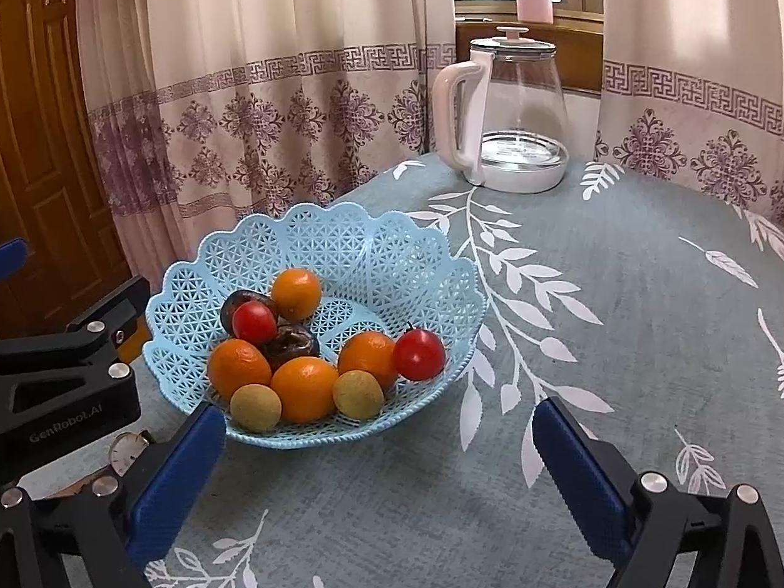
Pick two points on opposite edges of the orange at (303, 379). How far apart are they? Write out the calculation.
Real size ≈ 3.6 cm
Edges: (296, 358), (318, 419)
Apparent size = √((318 - 296)² + (419 - 358)²) = 65 px
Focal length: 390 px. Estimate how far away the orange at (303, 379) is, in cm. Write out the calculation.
Depth = focal length · real size / apparent size = 390 · 3.6 / 65 = 21.6 cm
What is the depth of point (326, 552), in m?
0.16
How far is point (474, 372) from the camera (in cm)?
24.3
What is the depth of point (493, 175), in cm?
45.7
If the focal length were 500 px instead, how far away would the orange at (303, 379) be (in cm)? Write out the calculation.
Depth = focal length · real size / apparent size = 500 · 3.6 / 65 = 27.7 cm
